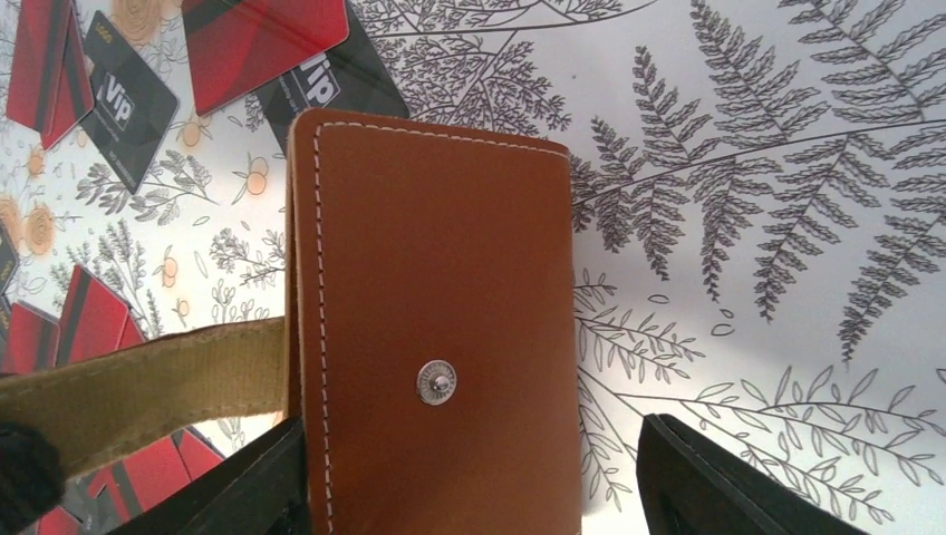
Against the brown stitched-leather card holder located at x=432, y=206, is the black VIP credit card located at x=126, y=123 farther from or nearer to the camera? Reply farther or closer.

farther

What horizontal direction, left or right, takes the brown stitched-leather card holder located at x=432, y=206 to the black VIP credit card located at x=126, y=123 in this picture?

left

Which way in the image, up or down, should the robot move the brown stitched-leather card holder located at x=432, y=206 to put it at the black VIP credit card located at x=126, y=123?

up

